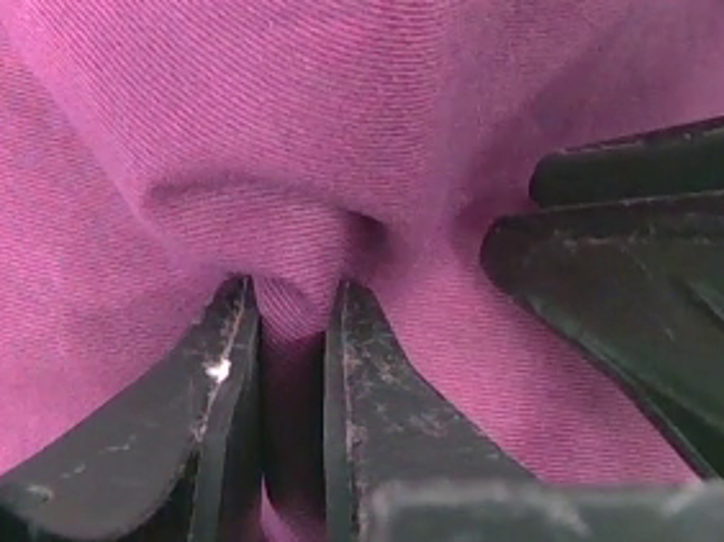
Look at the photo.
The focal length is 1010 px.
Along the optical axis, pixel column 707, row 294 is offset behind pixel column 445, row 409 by 3.7 centimeters.
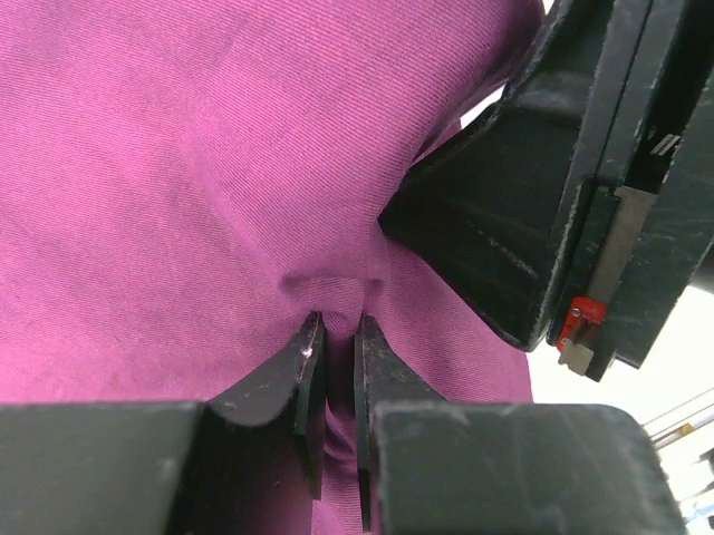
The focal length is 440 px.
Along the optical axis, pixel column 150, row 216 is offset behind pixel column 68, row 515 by 9.7 centimeters.
